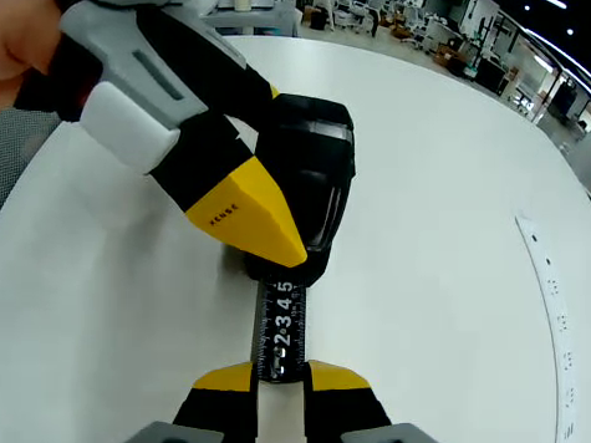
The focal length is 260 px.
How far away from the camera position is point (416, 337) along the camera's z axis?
0.141 metres

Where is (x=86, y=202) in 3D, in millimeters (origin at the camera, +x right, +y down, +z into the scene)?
(-169, -19, 165)

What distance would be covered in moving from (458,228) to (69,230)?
321mm

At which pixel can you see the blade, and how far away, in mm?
(280, 327), 116 mm

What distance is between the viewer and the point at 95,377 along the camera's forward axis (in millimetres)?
98

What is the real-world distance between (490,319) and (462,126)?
0.989ft

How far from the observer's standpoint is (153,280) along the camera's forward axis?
0.140 meters

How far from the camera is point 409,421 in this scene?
0.358 feet

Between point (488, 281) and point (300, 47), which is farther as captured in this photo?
point (300, 47)

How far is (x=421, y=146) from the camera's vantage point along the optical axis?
263 millimetres

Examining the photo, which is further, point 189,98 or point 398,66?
point 398,66

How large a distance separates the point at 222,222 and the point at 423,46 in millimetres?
5701

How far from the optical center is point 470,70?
10.804ft

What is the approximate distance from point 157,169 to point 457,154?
0.318 metres

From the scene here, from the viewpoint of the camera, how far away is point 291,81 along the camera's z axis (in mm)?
310

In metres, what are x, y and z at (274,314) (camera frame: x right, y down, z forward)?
(-0.010, 0.044, 0.120)

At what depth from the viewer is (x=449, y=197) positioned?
221mm

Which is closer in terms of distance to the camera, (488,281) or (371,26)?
(488,281)
